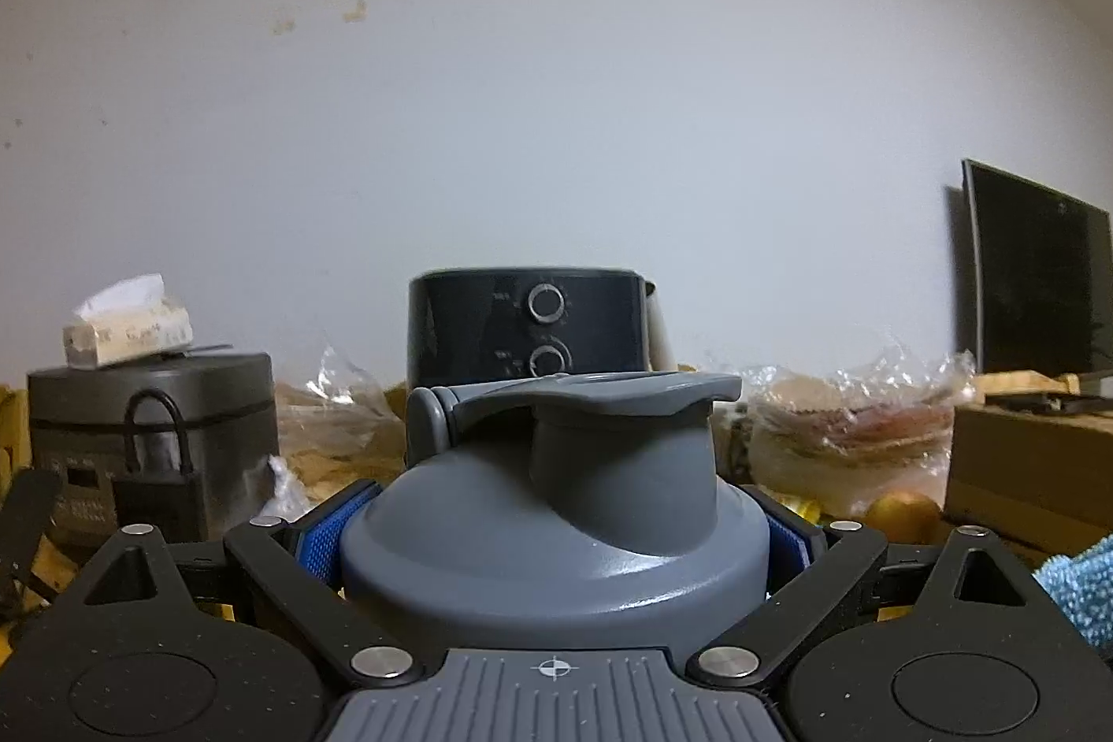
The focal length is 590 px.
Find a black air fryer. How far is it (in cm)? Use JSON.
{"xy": [477, 324], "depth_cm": 54.5}
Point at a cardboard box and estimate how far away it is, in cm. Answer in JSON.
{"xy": [1046, 456], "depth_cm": 27.8}
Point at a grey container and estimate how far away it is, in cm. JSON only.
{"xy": [224, 392], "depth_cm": 48.4}
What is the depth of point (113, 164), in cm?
83.0
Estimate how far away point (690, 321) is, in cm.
107.2
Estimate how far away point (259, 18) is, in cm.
87.5
